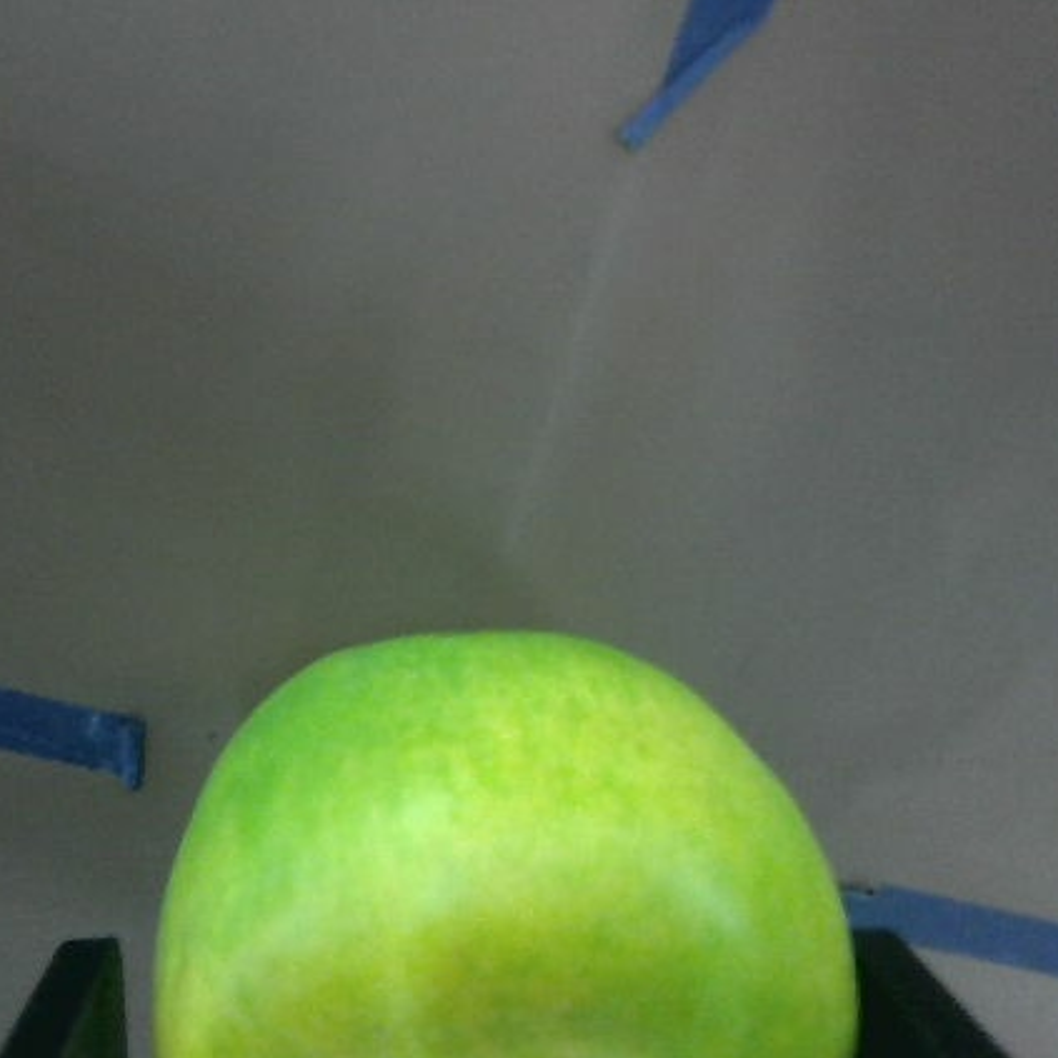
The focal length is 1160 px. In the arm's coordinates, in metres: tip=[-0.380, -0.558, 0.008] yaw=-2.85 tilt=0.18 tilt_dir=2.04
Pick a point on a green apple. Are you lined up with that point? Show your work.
Green apple: pixel (498, 894)
Spot straight below the gripper: (455, 874)
Gap right in the picture: about 0.000 m
Gap up in the picture: about 0.030 m
Picture right, in the arm's axes = (cos(yaw), sin(yaw)) = (cos(-2.85), sin(-2.85)) = (-0.958, -0.287)
Picture up, in the arm's axes = (-sin(yaw), cos(yaw)) = (0.287, -0.958)
Move = gap right * picture right + gap up * picture up = 0.000 * (-0.958, -0.287) + 0.030 * (0.287, -0.958) = (0.009, -0.029) m
Target = tip + move = (-0.380, -0.558) + (0.009, -0.029) = (-0.371, -0.587) m
Length of the move = sqrt(0.009^2 + (-0.029)^2) = 0.030 m
Lined up (within 0.02 m)? 0.030 >= 0.02, so no
